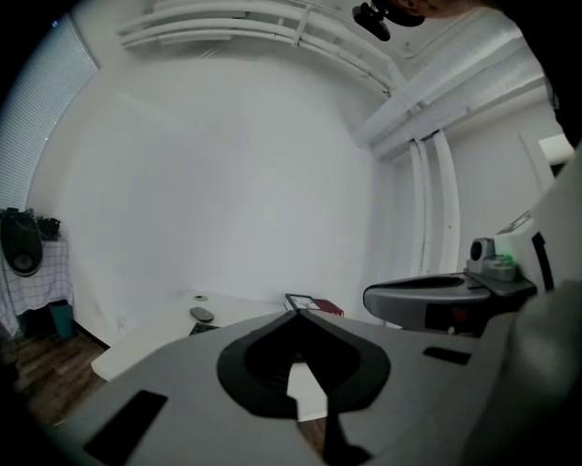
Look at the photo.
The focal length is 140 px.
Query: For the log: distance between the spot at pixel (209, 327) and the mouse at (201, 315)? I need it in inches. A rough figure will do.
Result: 4 in
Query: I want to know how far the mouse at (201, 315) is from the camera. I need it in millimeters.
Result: 407 mm
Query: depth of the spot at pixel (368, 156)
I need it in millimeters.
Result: 956 mm
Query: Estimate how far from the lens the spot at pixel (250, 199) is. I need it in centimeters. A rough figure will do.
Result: 73 cm
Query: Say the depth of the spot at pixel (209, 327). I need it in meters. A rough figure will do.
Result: 0.35 m
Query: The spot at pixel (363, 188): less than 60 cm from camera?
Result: nope
